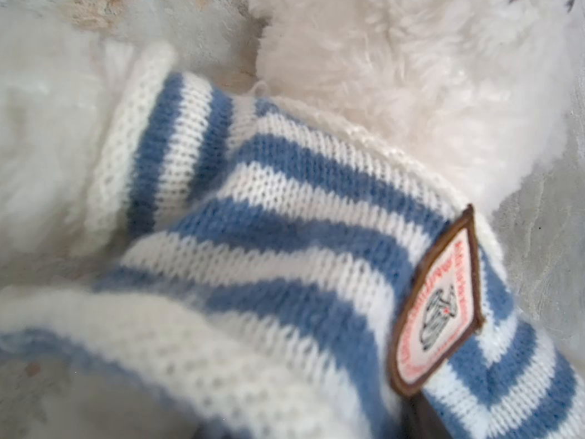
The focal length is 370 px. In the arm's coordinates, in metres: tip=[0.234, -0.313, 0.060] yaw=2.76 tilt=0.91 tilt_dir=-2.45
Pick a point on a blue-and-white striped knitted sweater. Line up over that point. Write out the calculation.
Blue-and-white striped knitted sweater: pixel (284, 222)
Spot straight below the gripper: (237, 367)
Error right in the image ≈ -0.022 m (as if seen from straight overhead; perspective puts the point's pixel right of the landing spot)
Error up in the image ≈ 0.035 m
Image right, in the arm's axes = (cos(yaw), sin(yaw)) = (cos(2.76), sin(2.76)) = (-0.928, 0.372)
Image up, in the arm's axes = (-sin(yaw), cos(yaw)) = (-0.372, -0.928)
Move = error right × image right + error up × image up = -0.022 × (-0.928, 0.372) + 0.035 × (-0.372, -0.928) = (0.007, -0.041) m
New position = tip + move = (0.234, -0.313) + (0.007, -0.041) = (0.241, -0.354) m
Length of the move = √(0.007² + (-0.041)²) = 0.042 m
Lined up before the move (within 0.02 m)? 0.042 ≥ 0.02, so no
